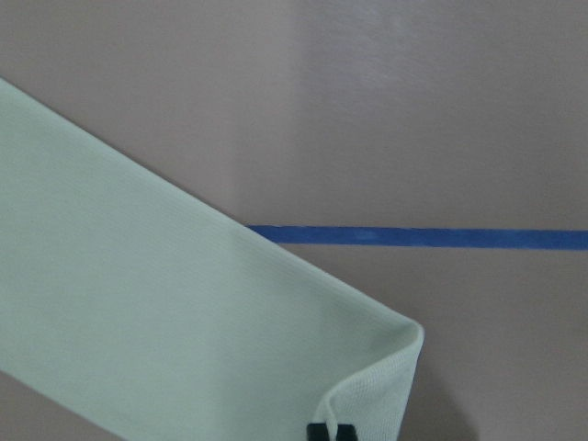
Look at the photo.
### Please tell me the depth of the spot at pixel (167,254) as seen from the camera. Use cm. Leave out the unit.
25.5

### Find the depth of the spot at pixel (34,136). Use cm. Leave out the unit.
26.8

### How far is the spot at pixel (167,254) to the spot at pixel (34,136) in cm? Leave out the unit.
11.6

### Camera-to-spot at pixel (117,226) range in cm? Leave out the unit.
25.9

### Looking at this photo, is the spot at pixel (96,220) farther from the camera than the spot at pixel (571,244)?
Yes

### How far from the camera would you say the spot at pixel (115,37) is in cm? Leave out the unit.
26.8

